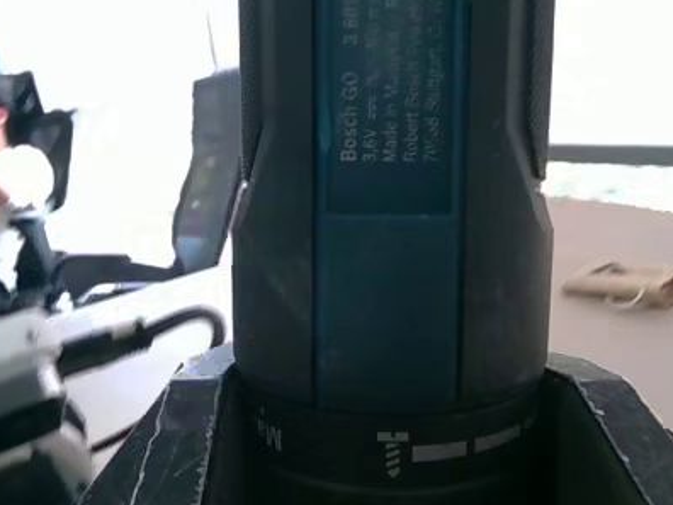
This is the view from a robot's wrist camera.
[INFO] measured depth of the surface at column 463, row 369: 69 mm
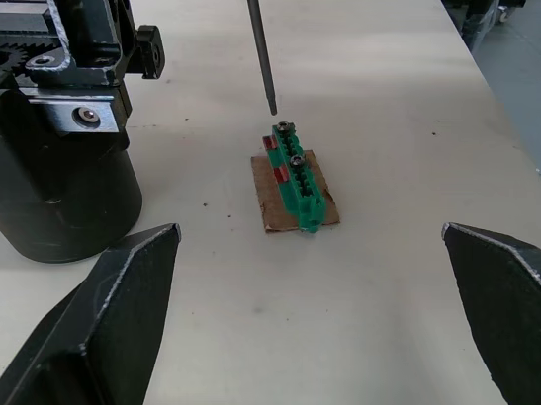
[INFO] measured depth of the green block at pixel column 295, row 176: 141 mm
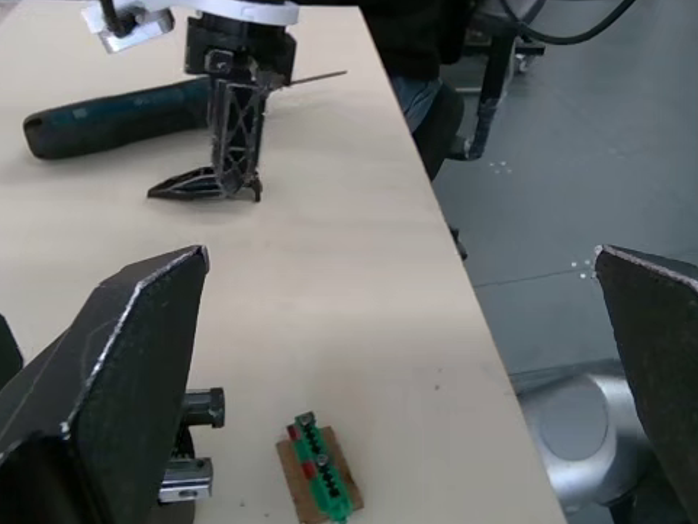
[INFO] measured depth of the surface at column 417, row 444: 271 mm
